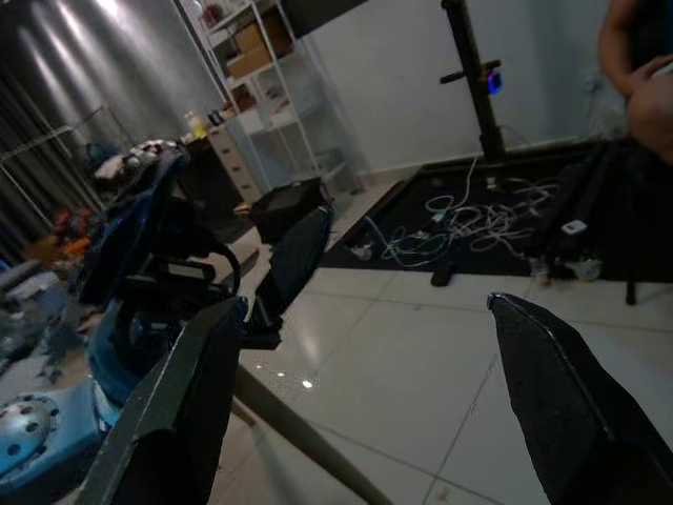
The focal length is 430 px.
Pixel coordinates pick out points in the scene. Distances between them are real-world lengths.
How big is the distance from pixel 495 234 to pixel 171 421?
160.3 cm

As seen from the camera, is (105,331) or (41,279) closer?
(105,331)

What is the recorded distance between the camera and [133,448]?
0.218ft

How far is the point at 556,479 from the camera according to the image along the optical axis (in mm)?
76

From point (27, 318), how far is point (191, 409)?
946 millimetres

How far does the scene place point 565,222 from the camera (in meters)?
1.298

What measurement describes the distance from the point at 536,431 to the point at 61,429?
231 mm

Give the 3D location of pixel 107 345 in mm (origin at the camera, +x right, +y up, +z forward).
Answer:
(-104, -46, 192)

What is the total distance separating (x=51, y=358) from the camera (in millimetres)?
663

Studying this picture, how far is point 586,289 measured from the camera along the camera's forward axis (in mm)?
1183

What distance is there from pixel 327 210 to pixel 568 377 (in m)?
0.121

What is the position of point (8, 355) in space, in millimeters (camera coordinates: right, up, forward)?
(-564, -192, 731)

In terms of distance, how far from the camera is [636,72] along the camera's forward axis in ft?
3.072

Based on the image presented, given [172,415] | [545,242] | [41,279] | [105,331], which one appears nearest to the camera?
[172,415]

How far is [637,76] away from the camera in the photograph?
91.8 centimetres

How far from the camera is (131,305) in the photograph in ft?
0.630

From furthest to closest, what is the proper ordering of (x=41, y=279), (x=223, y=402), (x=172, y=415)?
(x=41, y=279)
(x=223, y=402)
(x=172, y=415)

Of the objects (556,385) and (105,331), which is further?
(105,331)

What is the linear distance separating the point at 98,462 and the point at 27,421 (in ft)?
0.640

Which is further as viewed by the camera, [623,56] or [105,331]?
[623,56]

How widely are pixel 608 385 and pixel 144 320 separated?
0.183 metres

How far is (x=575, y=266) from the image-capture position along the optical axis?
119.5 centimetres

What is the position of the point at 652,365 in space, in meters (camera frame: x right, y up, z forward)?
(0.677, -0.263, 0.918)
